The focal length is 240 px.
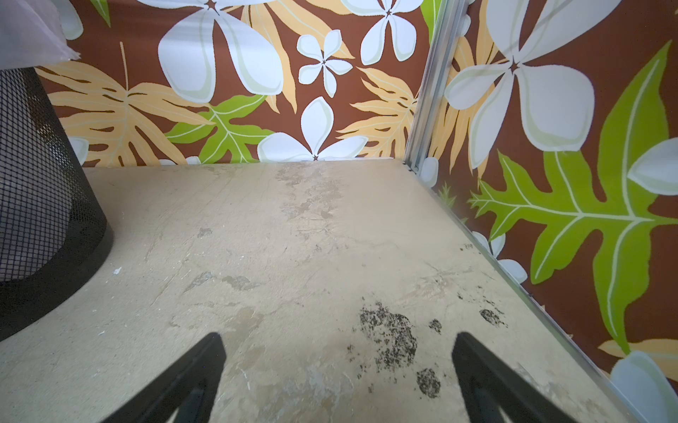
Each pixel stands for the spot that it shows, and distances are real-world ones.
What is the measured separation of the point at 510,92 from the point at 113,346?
501mm

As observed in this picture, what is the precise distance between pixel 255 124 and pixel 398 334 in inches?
15.94

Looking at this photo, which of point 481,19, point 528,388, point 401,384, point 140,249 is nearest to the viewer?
point 528,388

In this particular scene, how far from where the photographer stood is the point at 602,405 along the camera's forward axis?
0.18 meters

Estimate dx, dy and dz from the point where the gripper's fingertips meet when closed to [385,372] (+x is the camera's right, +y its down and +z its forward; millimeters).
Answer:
(38, 69, 93)

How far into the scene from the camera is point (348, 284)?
0.25 metres

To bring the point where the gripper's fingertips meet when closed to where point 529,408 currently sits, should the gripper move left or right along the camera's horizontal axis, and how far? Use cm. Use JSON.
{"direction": "right", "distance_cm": 4.8}

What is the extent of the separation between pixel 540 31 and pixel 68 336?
549 mm

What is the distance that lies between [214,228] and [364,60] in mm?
363

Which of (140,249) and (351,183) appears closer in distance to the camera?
(140,249)

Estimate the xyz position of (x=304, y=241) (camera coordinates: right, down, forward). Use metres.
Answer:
(-0.041, 0.036, 0.295)

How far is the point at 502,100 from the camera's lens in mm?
335

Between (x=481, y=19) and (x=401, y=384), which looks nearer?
(x=401, y=384)

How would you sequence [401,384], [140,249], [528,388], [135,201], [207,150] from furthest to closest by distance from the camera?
[207,150]
[135,201]
[140,249]
[401,384]
[528,388]

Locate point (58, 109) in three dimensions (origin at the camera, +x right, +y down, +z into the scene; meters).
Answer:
(-0.441, -0.150, 0.375)

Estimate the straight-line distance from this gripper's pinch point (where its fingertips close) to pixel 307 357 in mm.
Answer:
118

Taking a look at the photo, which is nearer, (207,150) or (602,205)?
(602,205)

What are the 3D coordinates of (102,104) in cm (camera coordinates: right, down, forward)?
(-37.9, -16.0, 38.3)

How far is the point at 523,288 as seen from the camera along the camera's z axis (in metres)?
0.33

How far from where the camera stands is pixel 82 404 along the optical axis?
160 millimetres

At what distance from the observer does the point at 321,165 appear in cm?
45.7

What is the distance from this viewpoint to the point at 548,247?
0.29 meters

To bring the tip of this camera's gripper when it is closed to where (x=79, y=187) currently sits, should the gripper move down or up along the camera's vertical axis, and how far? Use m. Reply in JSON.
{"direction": "up", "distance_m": 0.074}

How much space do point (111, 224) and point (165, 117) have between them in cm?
20.5

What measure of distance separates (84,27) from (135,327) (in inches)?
15.74

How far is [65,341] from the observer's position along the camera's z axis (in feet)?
0.62

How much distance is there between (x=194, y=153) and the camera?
45.3cm
